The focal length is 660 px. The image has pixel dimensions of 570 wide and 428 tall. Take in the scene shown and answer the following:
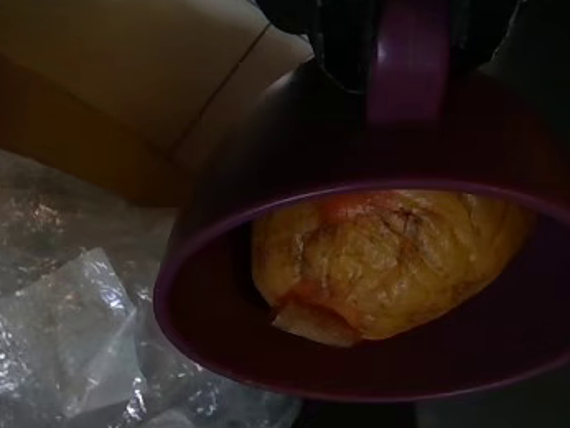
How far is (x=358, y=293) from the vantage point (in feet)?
0.48

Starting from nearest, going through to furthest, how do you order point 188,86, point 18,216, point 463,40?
point 463,40
point 18,216
point 188,86

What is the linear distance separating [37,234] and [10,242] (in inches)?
0.86

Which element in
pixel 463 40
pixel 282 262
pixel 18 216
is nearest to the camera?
pixel 463 40

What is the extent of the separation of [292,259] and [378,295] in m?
0.02

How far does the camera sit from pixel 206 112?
919 mm

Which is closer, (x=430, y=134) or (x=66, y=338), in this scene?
(x=430, y=134)

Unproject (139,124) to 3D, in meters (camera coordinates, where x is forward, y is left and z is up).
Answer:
(0.944, 0.206, 0.130)

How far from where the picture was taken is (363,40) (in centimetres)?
7.9

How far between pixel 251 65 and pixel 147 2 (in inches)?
6.06

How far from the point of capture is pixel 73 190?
638 millimetres

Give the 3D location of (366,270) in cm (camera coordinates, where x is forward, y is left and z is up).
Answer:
(14.1, -1.8, -1.2)

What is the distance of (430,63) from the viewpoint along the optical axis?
0.08m

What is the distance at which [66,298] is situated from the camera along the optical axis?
23.53 inches

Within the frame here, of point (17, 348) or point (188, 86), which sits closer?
point (17, 348)

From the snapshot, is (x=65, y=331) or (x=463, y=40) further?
(x=65, y=331)

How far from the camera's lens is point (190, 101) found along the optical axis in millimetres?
912

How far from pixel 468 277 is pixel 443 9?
7.1cm

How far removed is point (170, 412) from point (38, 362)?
0.12m

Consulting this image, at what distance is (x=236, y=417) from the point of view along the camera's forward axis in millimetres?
656

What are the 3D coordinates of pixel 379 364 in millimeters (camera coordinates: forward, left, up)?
(175, -25, -39)

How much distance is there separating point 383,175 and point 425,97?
13mm

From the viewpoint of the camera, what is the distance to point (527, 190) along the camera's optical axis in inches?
3.46
